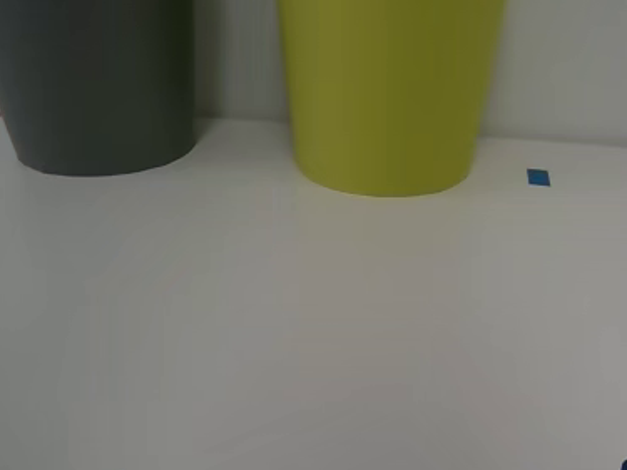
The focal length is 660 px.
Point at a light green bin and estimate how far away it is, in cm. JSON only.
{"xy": [392, 29], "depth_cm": 46.4}
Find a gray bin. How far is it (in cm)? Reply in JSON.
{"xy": [91, 9], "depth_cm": 48.1}
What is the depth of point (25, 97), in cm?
51.6
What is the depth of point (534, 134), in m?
0.692
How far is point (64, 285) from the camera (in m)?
0.407
